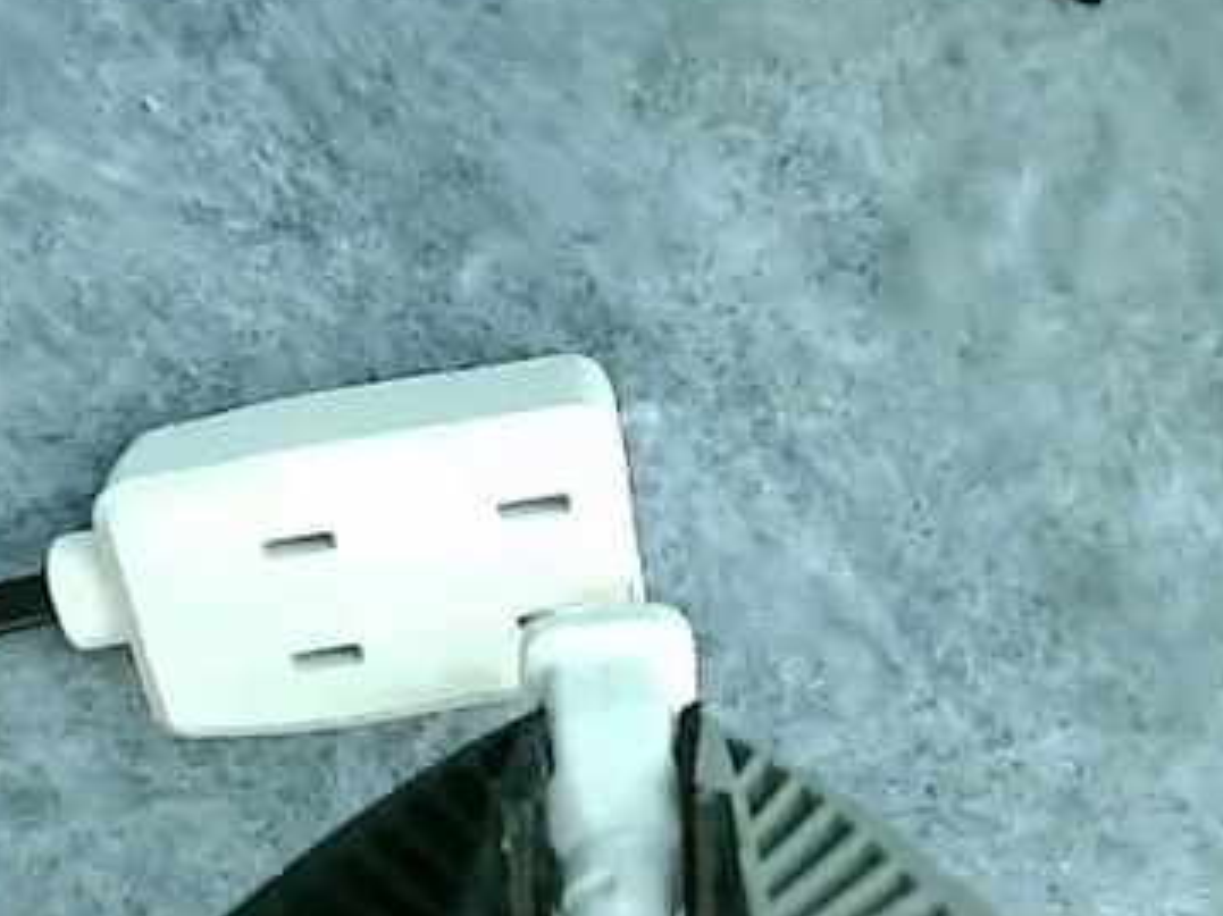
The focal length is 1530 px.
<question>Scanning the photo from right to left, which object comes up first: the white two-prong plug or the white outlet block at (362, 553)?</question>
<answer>The white two-prong plug</answer>
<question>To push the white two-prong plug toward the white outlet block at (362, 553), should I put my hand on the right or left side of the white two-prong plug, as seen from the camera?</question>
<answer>Right</answer>
